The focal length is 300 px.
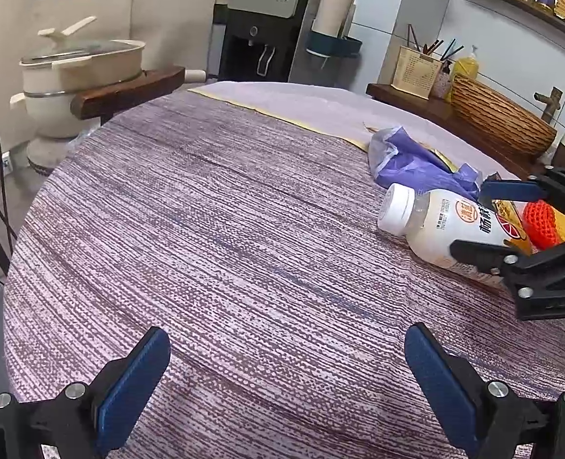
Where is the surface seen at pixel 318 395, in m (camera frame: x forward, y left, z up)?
(0.139, -0.019, -0.086)

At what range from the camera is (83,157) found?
25.4 centimetres

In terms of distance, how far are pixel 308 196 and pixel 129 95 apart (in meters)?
0.35

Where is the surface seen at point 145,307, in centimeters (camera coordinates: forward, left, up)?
(15.7, 7.9, -4.4)

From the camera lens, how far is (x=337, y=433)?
124mm

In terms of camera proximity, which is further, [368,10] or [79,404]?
[368,10]

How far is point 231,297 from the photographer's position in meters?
0.18

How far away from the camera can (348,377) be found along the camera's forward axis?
149 mm

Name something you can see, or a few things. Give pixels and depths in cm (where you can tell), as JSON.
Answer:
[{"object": "water dispenser", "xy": [266, 30]}, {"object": "woven basket", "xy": [497, 119], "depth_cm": 63.1}, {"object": "cream pot", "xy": [85, 65], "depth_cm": 38.6}]

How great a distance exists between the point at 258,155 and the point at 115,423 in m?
0.28

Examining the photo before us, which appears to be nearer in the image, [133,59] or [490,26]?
[133,59]

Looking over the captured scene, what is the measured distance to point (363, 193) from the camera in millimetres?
295

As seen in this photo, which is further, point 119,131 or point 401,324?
point 119,131

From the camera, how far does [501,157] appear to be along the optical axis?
24.61 inches

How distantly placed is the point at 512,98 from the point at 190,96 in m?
1.16

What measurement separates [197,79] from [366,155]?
1.741 ft

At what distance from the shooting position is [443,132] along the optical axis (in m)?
0.56

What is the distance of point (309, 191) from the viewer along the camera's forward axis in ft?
0.91
